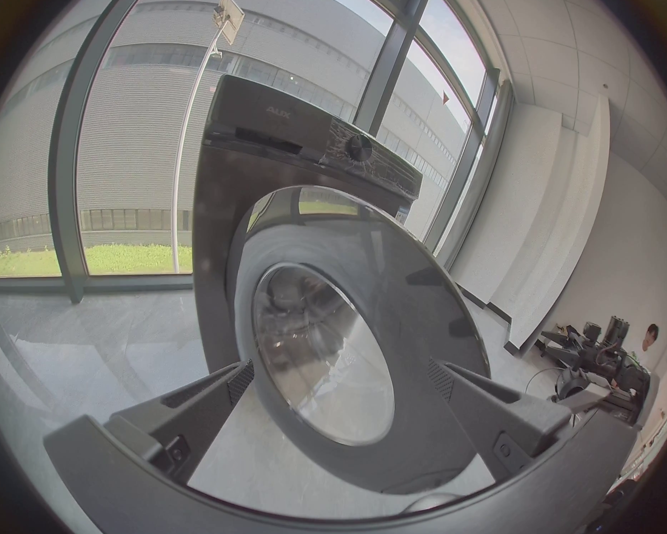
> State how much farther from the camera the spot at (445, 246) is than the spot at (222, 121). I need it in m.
~1.86 metres
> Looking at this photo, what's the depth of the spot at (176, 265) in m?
~0.82 metres
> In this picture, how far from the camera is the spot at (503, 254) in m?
~1.78 metres
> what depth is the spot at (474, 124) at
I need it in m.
~1.36 metres
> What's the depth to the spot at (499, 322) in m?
~1.78 metres
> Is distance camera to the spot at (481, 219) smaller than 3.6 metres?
Yes
